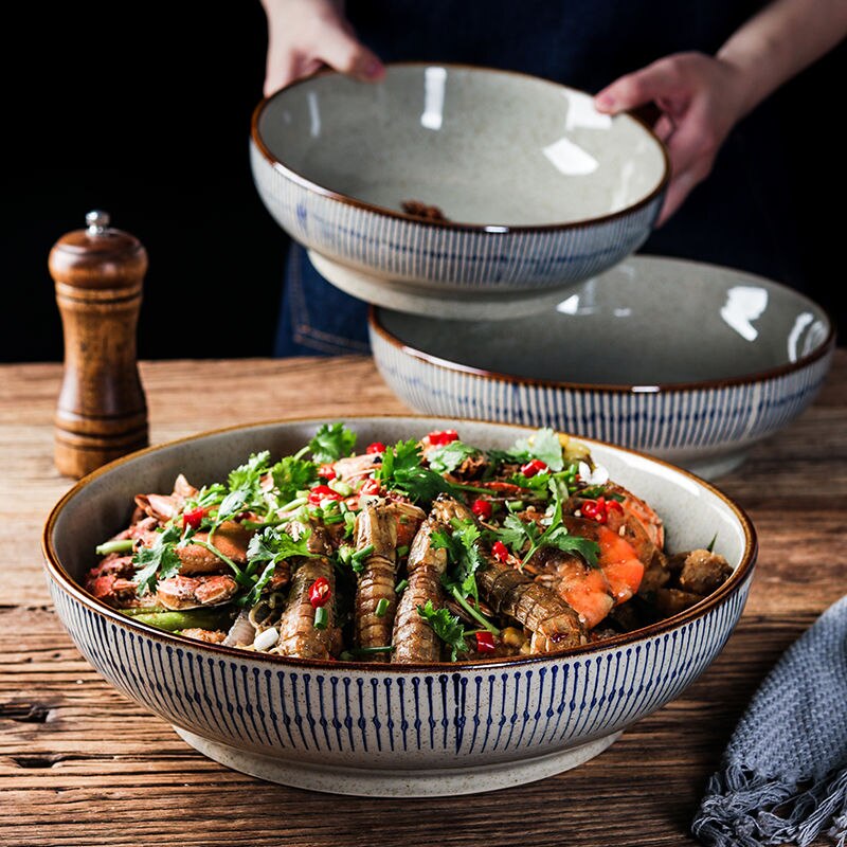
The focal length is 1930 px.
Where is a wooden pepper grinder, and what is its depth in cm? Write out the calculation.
Pixel: (98, 345)
Edge pixels: (94, 468), (98, 212)
Apparent size = sqrt((98 - 94)**2 + (468 - 212)**2) = 256 px
Actual size ~ 14.9 cm
Distance = focal length * actual size / apparent size = 1930 * 14.9 / 256 = 112.3 cm
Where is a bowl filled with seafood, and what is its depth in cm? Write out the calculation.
Pixel: (398, 596)
Edge pixels: (54, 591), (742, 601)
Apparent size = sqrt((742 - 54)**2 + (601 - 591)**2) = 688 px
Actual size ~ 30.1 cm
Distance = focal length * actual size / apparent size = 1930 * 30.1 / 688 = 84.4 cm
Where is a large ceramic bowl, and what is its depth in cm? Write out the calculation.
Pixel: (388, 698)
Edge pixels: (65, 624), (710, 661)
Apparent size = sqrt((710 - 65)**2 + (661 - 624)**2) = 646 px
Actual size ~ 26.5 cm
Distance = focal length * actual size / apparent size = 1930 * 26.5 / 646 = 79.2 cm
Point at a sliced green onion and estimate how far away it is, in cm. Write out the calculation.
Pixel: (474, 612)
Edge pixels: (451, 590), (499, 634)
Apparent size = sqrt((499 - 451)**2 + (634 - 590)**2) = 65 px
Actual size ~ 2.8 cm
Distance = focal length * actual size / apparent size = 1930 * 2.8 / 65 = 83.1 cm
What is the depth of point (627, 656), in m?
0.785
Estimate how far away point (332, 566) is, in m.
0.846
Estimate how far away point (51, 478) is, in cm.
115.7
